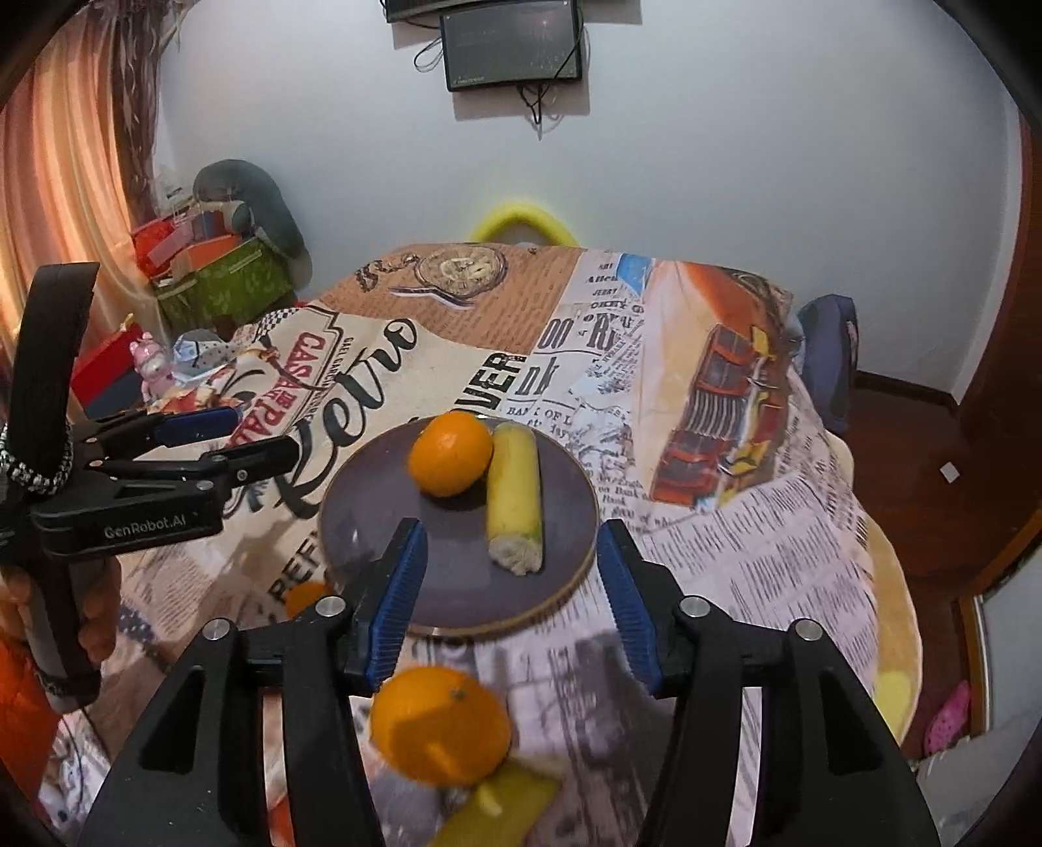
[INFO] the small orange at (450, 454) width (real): 2.5 inches
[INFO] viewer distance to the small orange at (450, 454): 10.4 inches
